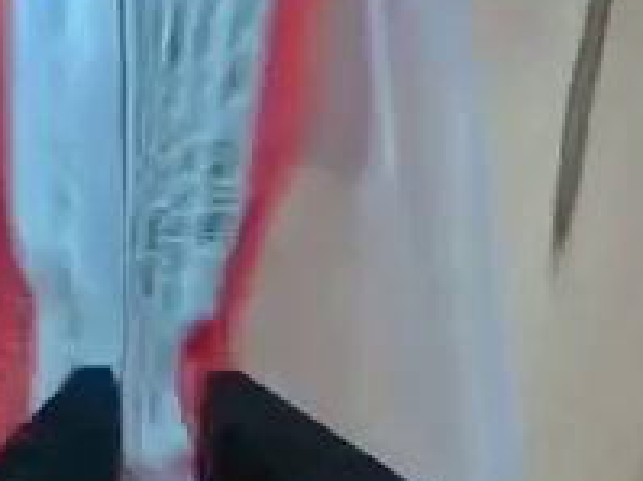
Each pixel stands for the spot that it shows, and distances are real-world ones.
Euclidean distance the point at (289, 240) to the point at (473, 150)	49 millimeters
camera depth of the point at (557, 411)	252 millimeters
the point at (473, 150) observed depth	256 millimeters
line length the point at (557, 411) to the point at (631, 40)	91 millimeters
